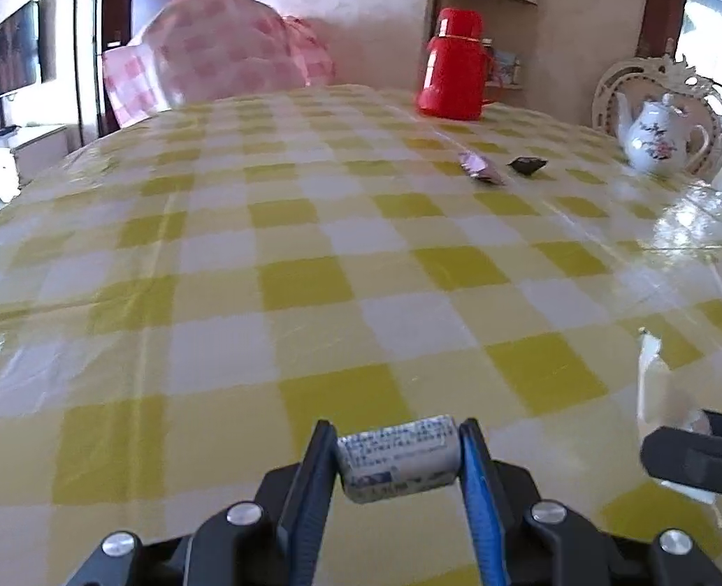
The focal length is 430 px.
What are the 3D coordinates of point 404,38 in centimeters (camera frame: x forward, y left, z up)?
(129.6, -12.9, 87.9)

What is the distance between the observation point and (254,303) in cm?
25.9

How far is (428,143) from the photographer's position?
612 mm

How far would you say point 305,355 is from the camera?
22.4cm

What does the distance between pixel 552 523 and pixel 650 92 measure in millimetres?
1700

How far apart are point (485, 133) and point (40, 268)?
70.4cm

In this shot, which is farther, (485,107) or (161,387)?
(485,107)

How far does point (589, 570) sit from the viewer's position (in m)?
0.06

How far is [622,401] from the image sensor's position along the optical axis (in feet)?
0.67

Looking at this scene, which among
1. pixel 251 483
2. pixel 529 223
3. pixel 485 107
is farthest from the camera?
pixel 485 107

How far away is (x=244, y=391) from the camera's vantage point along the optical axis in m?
0.20

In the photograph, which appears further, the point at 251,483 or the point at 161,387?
the point at 161,387

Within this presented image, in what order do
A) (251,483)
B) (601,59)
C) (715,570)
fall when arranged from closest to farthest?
(715,570) < (251,483) < (601,59)

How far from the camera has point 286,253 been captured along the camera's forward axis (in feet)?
1.02

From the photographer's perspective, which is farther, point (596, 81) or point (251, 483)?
point (596, 81)

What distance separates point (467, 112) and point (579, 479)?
0.79 meters

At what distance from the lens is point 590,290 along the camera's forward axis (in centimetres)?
30.0

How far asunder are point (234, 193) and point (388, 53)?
1221 millimetres

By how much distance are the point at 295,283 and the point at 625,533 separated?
235 mm

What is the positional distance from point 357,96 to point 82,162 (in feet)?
2.10

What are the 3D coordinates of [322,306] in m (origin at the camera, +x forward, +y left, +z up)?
(0.260, 0.023, -0.008)

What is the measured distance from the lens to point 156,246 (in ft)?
1.02

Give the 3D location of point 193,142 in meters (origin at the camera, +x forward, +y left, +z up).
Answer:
(0.571, 0.247, 0.222)
